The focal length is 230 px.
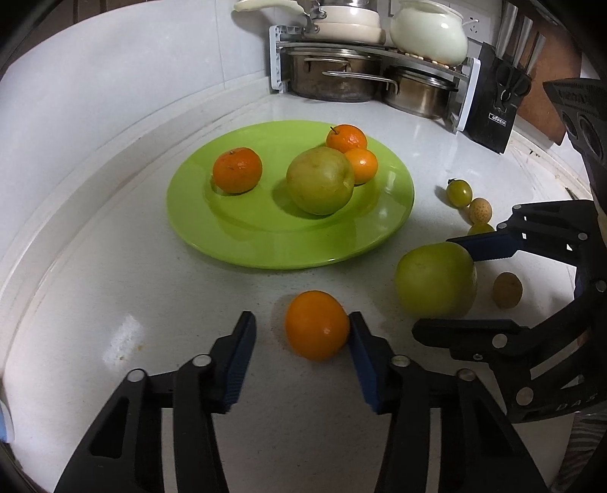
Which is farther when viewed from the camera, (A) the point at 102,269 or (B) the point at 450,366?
(A) the point at 102,269

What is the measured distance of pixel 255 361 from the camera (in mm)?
116

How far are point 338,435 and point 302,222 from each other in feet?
0.46

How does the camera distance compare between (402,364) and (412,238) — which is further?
(412,238)

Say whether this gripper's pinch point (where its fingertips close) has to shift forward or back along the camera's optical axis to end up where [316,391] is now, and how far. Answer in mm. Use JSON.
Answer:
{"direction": "back", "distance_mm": 25}

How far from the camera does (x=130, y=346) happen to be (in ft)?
0.38

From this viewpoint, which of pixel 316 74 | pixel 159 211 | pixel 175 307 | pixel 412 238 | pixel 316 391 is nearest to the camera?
pixel 316 391

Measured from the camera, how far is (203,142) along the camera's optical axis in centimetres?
28.0

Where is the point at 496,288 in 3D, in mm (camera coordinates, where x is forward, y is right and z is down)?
(123, 141, 22)

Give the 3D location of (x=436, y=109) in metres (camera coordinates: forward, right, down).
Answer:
(0.358, 0.288, -0.313)

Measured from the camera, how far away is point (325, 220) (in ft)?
0.56

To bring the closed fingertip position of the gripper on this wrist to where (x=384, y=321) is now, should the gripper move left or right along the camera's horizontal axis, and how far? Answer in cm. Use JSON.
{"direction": "right", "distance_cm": 5.0}

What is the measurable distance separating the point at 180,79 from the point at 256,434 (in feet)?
1.36

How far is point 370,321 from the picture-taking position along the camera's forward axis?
0.13 meters

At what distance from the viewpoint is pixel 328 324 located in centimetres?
10.3

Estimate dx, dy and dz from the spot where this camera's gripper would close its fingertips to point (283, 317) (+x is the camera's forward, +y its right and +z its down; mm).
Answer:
(1, -10, 0)

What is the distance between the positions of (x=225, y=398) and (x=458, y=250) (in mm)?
125

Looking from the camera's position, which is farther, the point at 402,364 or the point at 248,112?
the point at 248,112

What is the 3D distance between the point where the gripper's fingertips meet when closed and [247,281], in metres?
0.04

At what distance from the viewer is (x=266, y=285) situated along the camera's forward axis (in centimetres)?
14.5

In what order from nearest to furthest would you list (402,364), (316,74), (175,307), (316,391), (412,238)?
(402,364), (316,391), (175,307), (412,238), (316,74)

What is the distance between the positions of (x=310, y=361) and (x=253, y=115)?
1.241 ft

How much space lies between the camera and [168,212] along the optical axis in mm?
159

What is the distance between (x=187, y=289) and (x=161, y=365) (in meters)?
0.05

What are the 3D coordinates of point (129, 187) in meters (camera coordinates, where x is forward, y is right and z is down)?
(0.224, -0.214, -0.087)

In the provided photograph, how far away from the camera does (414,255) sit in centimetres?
11.0

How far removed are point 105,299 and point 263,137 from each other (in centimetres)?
23.6
